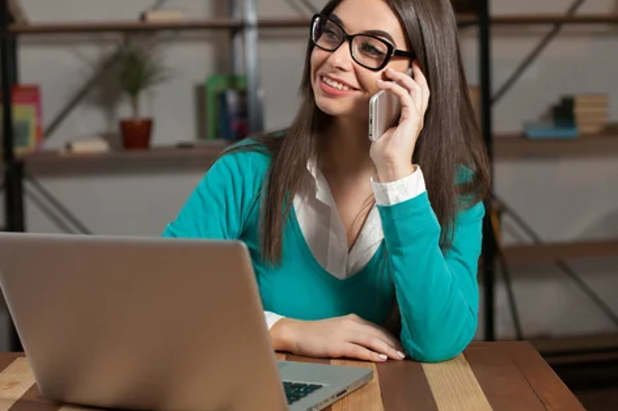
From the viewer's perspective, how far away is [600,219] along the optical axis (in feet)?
15.0

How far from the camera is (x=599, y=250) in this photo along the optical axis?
4.23 metres

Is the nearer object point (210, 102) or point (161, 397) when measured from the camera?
point (161, 397)

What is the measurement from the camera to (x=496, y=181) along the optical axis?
444 centimetres

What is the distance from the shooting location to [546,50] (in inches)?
175

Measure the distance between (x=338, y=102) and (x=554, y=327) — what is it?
9.69 feet

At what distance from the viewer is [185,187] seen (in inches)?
167

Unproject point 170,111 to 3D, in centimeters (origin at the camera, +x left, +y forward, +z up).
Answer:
(54, 419, 36)

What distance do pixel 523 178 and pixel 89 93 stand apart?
5.83ft

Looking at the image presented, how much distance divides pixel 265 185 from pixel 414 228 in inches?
16.1

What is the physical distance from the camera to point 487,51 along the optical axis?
399 centimetres

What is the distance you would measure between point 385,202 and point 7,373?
0.62 meters

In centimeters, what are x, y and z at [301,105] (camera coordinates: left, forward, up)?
(1, 199, 18)

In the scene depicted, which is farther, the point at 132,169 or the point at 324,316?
the point at 132,169

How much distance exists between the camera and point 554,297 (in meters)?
4.54

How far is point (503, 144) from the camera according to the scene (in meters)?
4.39

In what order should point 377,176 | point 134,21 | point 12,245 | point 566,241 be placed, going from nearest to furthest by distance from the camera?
point 12,245, point 377,176, point 134,21, point 566,241

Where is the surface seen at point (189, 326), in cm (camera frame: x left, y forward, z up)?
(14, 124, -14)

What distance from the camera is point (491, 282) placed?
4.03 metres

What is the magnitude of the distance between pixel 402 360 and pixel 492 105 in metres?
2.95

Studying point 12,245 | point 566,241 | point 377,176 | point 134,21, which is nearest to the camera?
point 12,245

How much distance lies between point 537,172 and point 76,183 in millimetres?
1863

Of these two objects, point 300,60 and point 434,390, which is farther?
point 300,60
